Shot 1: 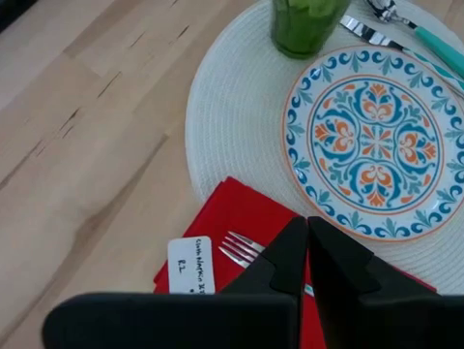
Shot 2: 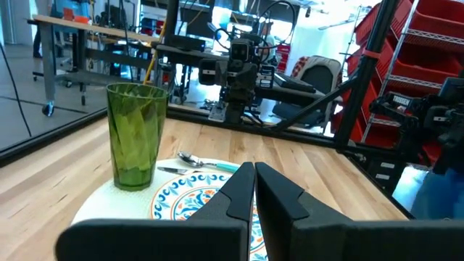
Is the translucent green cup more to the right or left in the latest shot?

Left.

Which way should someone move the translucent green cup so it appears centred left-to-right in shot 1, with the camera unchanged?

Left.

